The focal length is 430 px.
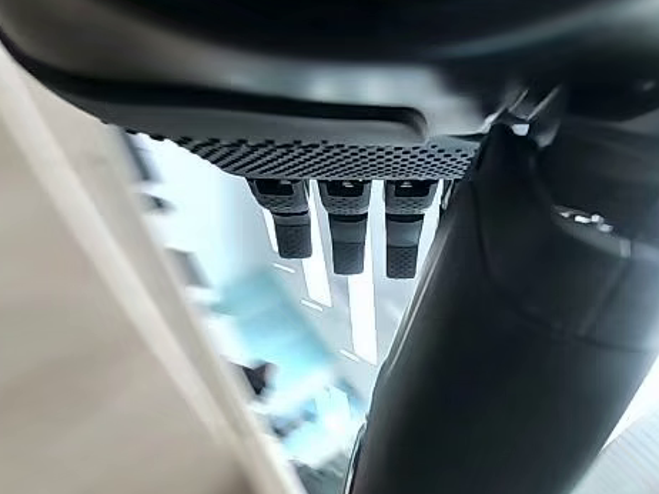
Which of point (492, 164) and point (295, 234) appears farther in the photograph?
point (295, 234)

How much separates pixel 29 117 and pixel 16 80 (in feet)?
0.034

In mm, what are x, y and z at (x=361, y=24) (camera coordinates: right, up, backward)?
(3, 23, -44)

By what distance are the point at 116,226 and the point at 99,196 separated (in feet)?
0.040

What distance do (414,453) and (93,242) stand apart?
0.459ft

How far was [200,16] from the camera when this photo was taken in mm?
46

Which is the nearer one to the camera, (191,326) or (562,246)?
(562,246)

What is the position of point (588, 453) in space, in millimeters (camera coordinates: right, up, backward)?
(37, -30, -58)

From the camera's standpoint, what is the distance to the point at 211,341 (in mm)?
204

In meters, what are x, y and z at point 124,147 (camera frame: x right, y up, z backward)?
(-0.068, 0.033, -0.156)

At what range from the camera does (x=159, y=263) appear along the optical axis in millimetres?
178

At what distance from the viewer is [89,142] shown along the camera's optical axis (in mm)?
151

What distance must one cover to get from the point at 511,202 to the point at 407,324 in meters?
0.026

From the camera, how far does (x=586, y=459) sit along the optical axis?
5.8 centimetres

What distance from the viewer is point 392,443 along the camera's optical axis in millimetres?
70

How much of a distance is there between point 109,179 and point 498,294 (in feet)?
0.476

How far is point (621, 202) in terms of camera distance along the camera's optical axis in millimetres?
45

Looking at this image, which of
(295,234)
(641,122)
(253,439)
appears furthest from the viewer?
(253,439)

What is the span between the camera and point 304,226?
15.8cm

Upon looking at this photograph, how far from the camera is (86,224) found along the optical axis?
0.527 ft

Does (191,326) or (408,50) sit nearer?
(408,50)

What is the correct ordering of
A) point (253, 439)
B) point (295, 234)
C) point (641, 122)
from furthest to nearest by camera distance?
point (253, 439) → point (295, 234) → point (641, 122)

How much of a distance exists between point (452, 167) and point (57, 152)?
12.5 centimetres
